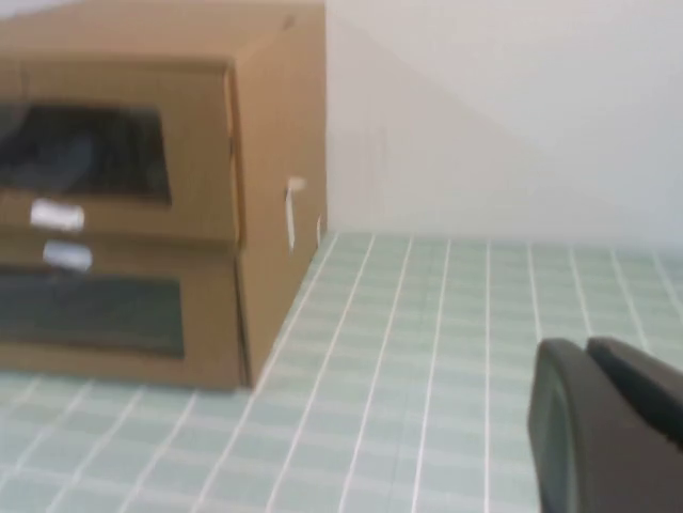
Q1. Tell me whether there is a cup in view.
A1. No, there isn't one.

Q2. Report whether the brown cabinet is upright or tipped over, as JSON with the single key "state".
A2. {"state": "upright"}

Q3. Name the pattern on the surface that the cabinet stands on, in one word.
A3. Striped

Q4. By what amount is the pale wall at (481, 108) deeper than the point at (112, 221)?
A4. about 25.1 cm

